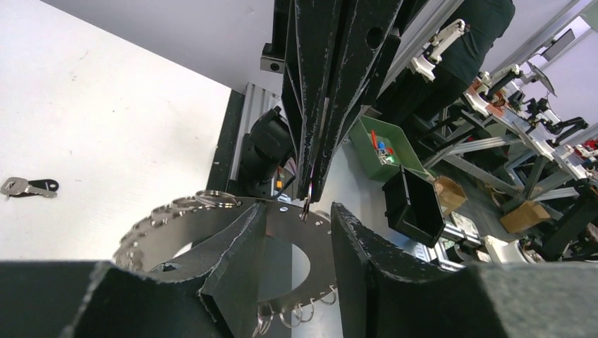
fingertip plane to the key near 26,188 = 5.3 inches.
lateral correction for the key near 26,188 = Left.
